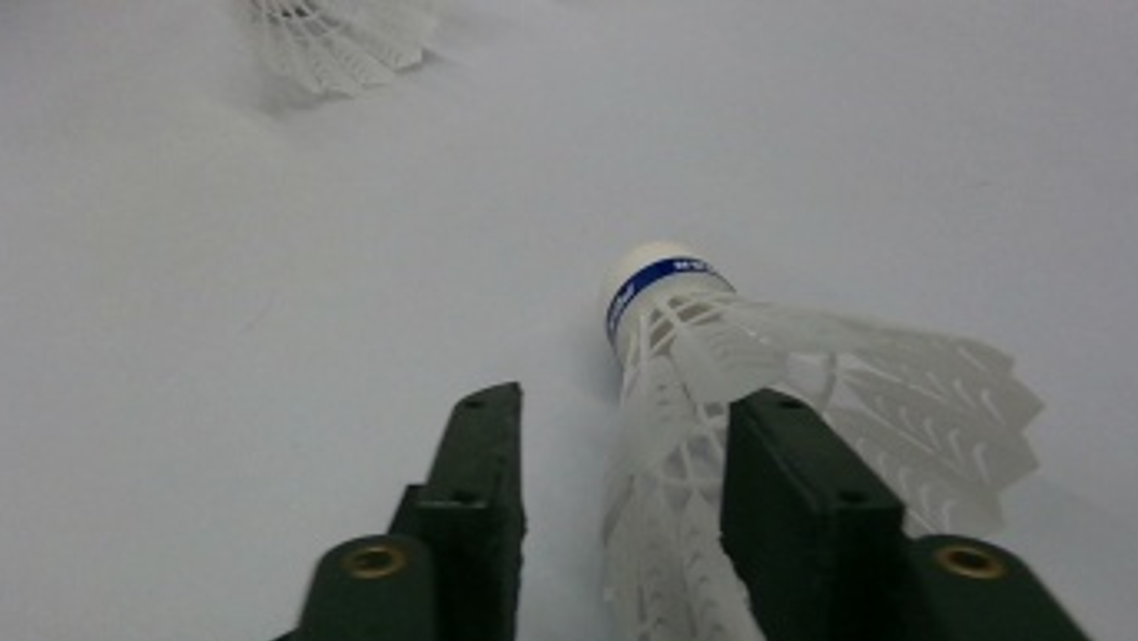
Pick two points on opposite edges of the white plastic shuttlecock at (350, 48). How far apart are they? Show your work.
Physical span ≈ 5.6 cm
Edge pixels: (257, 48), (423, 48)
Apparent span = 423 - 257 = 166 px
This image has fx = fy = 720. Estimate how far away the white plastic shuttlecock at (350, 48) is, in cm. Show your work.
Depth = focal length · physical span / apparent span = 720 · 5.6 / 166 = 24.3 cm
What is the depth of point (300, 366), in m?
0.157
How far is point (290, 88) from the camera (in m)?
0.225
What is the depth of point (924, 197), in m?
0.190
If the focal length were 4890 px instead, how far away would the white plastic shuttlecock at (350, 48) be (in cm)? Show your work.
Depth = focal length · physical span / apparent span = 4890 · 5.6 / 166 = 165.0 cm
